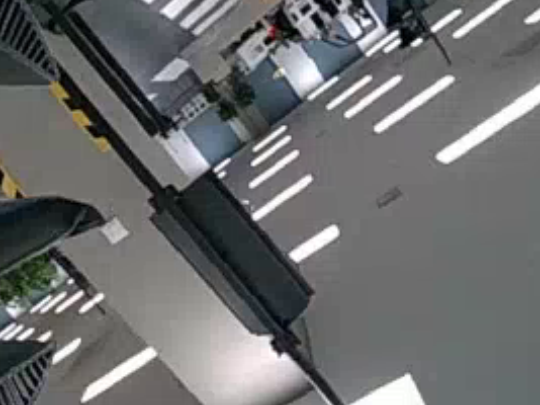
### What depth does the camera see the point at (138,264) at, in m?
about 2.389 m

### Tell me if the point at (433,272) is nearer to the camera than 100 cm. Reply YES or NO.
NO

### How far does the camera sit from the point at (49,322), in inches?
about 262.2 in

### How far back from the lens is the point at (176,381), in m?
about 3.773 m

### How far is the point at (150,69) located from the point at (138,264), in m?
about 3.442 m

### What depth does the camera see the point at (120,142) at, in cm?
about 154.9 cm

